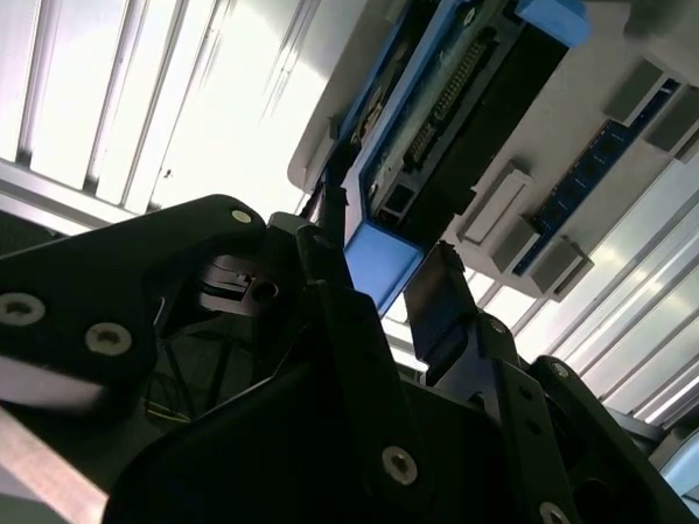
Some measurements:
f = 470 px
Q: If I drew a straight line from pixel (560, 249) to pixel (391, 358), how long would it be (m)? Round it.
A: approximately 0.27 m
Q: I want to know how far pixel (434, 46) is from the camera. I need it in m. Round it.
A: approximately 0.15 m
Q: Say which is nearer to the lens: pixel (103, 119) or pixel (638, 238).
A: pixel (103, 119)
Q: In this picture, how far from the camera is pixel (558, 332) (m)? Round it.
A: approximately 0.37 m
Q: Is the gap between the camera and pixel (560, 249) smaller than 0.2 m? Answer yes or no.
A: no
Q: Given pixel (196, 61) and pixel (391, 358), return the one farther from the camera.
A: pixel (196, 61)
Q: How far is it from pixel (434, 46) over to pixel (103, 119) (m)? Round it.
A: approximately 0.22 m
